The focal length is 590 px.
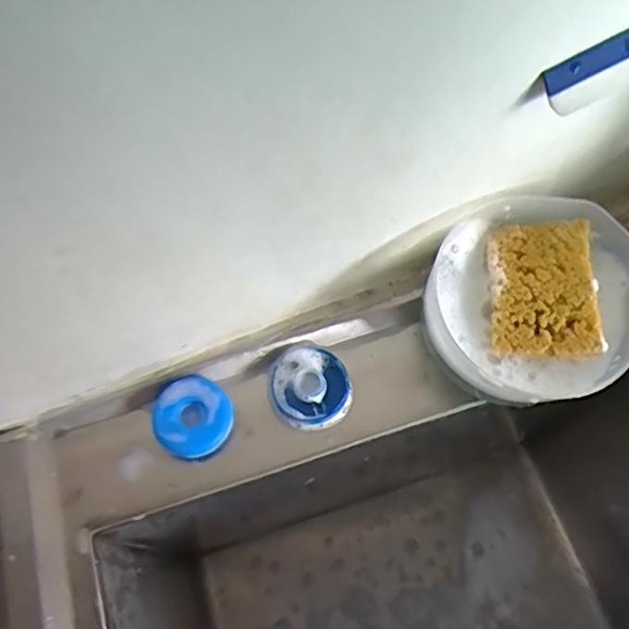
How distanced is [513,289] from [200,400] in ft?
0.769

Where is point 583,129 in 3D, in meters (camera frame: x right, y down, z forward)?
(0.173, -0.120, 0.383)

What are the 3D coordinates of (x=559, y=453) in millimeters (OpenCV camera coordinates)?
(294, 167, 714)

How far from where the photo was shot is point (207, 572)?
0.709m

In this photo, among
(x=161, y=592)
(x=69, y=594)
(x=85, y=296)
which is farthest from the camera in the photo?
(x=161, y=592)

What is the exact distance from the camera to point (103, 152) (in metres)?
0.206

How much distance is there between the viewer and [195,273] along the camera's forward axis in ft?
1.146

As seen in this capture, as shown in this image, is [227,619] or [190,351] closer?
[190,351]

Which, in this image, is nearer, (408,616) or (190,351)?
(190,351)

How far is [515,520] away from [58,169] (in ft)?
2.293

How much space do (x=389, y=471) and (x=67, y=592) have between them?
1.477 ft

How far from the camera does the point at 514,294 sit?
0.413 metres

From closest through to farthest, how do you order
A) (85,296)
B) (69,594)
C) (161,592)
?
(85,296), (69,594), (161,592)

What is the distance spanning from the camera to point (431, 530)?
2.443ft

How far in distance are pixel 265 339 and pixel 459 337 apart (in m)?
0.142

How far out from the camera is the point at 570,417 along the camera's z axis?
0.681 meters

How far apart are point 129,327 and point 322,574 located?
48.7cm

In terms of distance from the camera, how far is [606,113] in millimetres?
376

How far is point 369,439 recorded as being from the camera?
434 millimetres

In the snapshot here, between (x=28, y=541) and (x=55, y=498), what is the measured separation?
0.031m

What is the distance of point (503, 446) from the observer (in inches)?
29.90

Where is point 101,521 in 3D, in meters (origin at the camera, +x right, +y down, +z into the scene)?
(-0.145, 0.141, 0.404)

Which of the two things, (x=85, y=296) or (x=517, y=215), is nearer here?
(x=85, y=296)
